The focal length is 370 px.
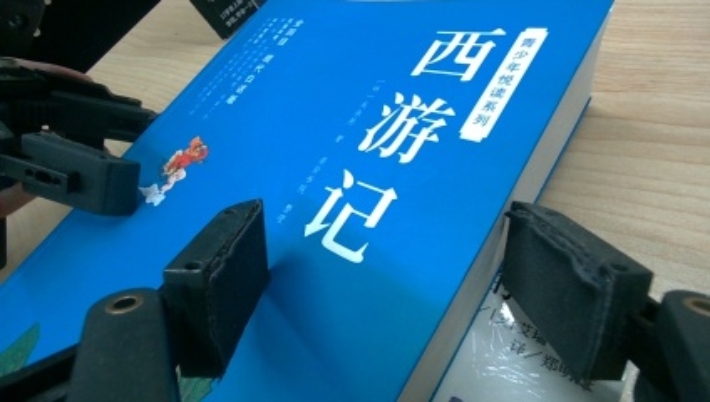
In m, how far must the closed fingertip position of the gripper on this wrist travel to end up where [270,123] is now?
0.055

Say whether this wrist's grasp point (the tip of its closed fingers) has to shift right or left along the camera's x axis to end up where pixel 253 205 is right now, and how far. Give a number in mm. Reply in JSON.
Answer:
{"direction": "left", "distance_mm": 32}

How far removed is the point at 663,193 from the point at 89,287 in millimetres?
188

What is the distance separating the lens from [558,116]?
3.48 inches

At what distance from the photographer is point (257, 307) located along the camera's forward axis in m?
0.086

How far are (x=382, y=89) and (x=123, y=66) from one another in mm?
385

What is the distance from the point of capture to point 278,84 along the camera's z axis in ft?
0.485

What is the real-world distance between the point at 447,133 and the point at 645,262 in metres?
0.071

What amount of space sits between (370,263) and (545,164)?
55mm

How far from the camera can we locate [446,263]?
7.5cm

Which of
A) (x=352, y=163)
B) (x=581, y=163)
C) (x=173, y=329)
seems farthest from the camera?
(x=581, y=163)

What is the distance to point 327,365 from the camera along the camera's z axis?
71 millimetres

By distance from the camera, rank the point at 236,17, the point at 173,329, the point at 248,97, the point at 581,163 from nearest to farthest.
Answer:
the point at 173,329 < the point at 581,163 < the point at 248,97 < the point at 236,17

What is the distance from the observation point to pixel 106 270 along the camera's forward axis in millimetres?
121

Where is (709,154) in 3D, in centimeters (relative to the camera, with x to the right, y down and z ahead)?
(11.2, -1.4, 11.4)

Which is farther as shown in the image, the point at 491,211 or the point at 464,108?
the point at 464,108

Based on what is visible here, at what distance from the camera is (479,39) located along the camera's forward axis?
0.107 metres

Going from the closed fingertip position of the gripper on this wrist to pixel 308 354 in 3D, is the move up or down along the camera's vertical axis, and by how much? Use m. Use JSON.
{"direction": "down", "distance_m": 0.025}

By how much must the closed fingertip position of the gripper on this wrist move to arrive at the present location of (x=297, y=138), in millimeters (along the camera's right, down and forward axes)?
(-27, -26, 3)

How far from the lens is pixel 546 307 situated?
76 millimetres

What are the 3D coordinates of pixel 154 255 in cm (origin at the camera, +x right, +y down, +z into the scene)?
(-6.1, 1.7, 11.2)

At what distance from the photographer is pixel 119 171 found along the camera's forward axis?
13.5 cm

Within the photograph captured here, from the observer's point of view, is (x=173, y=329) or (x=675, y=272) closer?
(x=173, y=329)

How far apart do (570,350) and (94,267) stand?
0.475ft

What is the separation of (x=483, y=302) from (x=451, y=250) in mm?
44

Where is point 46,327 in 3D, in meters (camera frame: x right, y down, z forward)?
(-0.099, 0.041, 0.116)

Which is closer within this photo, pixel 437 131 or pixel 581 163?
pixel 437 131
